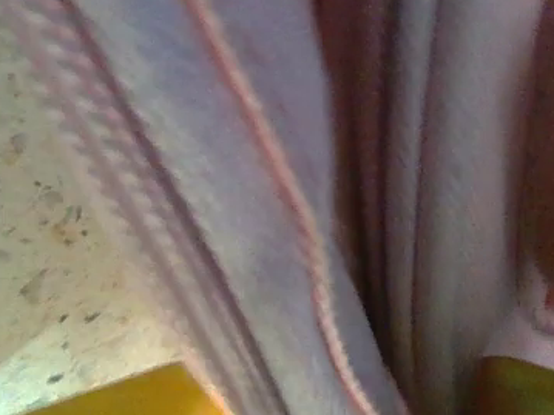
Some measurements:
Question: What is the true 3D distance from the spot at (x=25, y=247) to the spot at (x=477, y=159)? Roughly is fine. Don't use digits.
Answer: seven centimetres

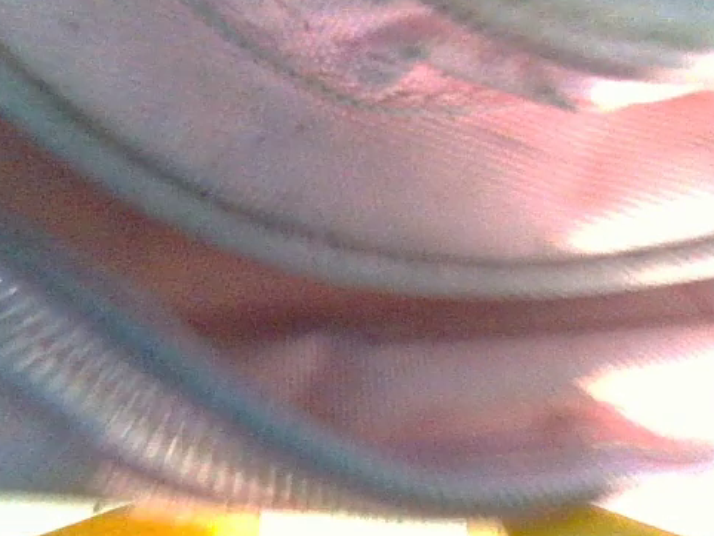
Question: What is the true 3D distance from the spot at (x=79, y=530) to the spot at (x=157, y=499)? Roughly is fine. Don't use digits.
Answer: one centimetre

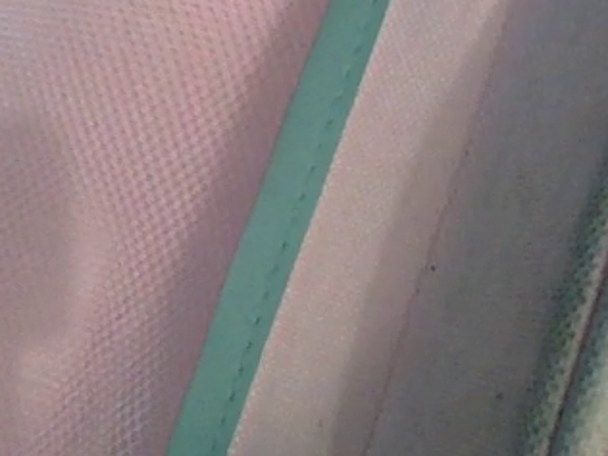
Question: What is the true 3D distance from the spot at (x=276, y=70) to the spot at (x=405, y=241)? Roughly is fine. Don't use digits.
Answer: four centimetres

